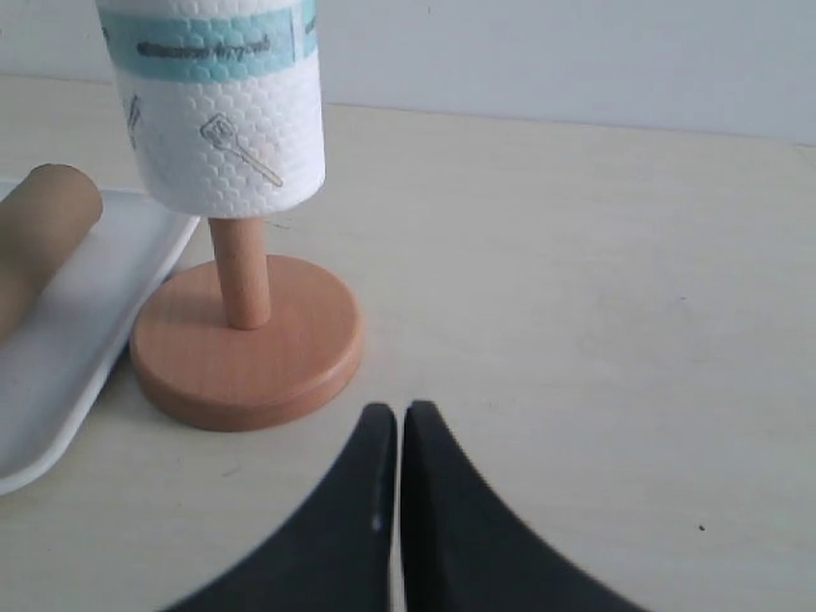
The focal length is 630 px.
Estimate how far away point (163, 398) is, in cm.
32.2
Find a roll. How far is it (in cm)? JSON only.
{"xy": [219, 75], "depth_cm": 20.8}
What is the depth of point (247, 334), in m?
0.346
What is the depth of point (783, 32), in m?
0.570
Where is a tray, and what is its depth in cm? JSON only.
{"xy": [58, 360], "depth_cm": 35.0}
